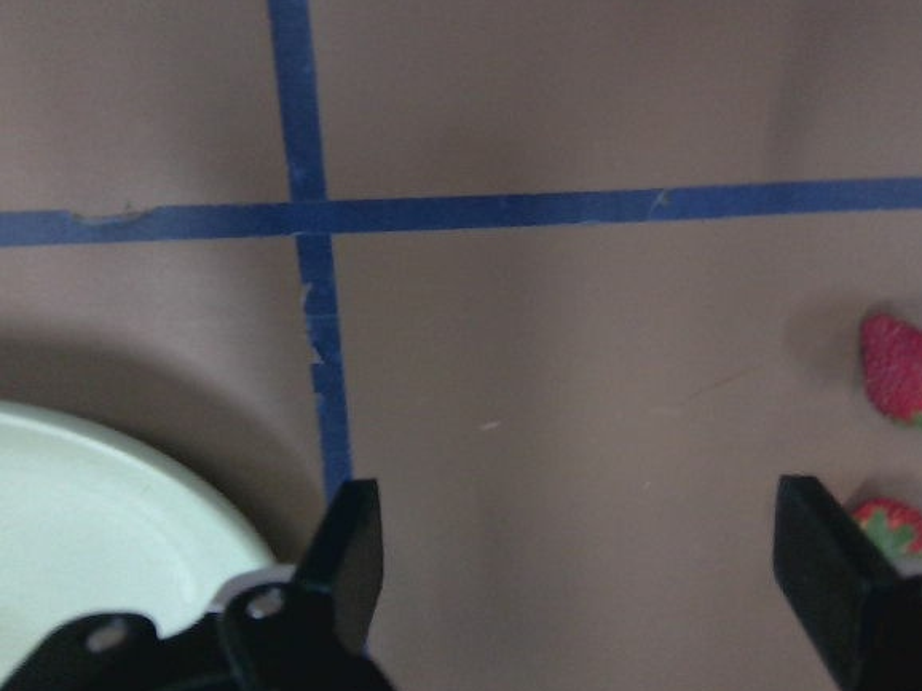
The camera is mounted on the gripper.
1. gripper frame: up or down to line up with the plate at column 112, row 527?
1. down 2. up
1
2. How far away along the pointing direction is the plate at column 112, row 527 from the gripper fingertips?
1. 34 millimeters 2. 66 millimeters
2
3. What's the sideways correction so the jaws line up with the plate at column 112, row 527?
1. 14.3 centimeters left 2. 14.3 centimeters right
1
